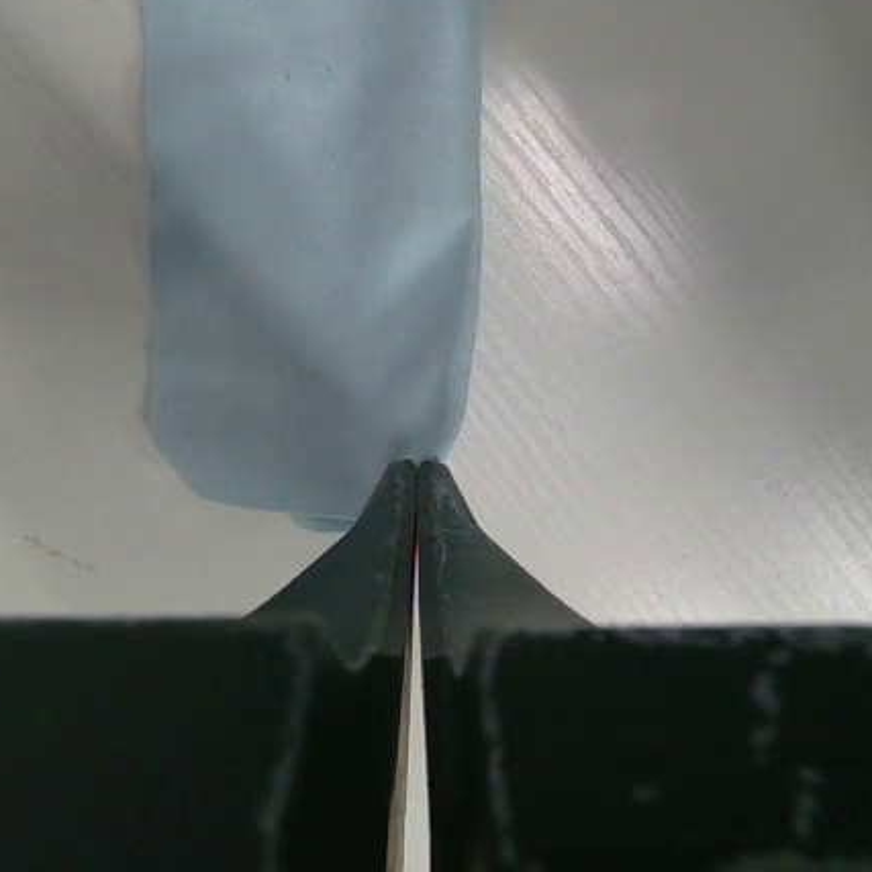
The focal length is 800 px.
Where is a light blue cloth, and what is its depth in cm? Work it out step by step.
Position in the image: (313, 19)
Endpoints: (152, 205), (476, 205)
Size in pixels = 476 - 152 = 324 px
True size: about 6.7 cm
Depth = focal length * true size / size in pixels = 800 * 6.7 / 324 = 16.5 cm
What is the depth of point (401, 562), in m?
0.098
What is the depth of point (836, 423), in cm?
18.8
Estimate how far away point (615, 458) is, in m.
0.186
